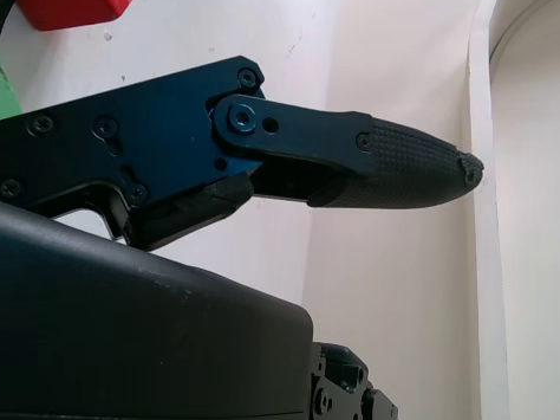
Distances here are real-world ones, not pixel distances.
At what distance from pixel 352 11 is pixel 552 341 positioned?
681 mm

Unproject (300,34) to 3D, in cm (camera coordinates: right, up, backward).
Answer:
(2.8, 23.4, -61.4)

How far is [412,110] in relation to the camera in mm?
809

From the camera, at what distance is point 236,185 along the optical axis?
0.292 ft

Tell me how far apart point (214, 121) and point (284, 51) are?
0.495m

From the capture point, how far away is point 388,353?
2.122 ft

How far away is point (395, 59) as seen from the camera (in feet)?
2.798

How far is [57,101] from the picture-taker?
22.7 centimetres

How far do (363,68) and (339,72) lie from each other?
46mm

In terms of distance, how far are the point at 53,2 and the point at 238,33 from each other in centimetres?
25.2

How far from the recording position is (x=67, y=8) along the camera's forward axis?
0.197 meters

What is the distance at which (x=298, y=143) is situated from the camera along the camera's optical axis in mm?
92

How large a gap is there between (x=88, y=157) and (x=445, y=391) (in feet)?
2.080

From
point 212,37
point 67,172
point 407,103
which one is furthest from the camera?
point 407,103

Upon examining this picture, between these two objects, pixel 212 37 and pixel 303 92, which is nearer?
pixel 212 37

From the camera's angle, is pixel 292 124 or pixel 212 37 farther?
pixel 212 37

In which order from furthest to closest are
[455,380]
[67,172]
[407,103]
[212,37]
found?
[407,103] → [455,380] → [212,37] → [67,172]

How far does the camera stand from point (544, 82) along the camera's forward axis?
0.783m

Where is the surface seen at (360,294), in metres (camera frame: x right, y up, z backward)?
(0.118, -0.122, -0.684)

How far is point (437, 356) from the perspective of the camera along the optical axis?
62.6 centimetres

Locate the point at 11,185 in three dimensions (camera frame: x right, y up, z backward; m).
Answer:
(-0.043, 0.004, -0.074)

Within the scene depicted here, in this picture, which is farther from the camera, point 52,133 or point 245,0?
point 245,0

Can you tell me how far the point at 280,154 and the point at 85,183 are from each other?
0.036 meters
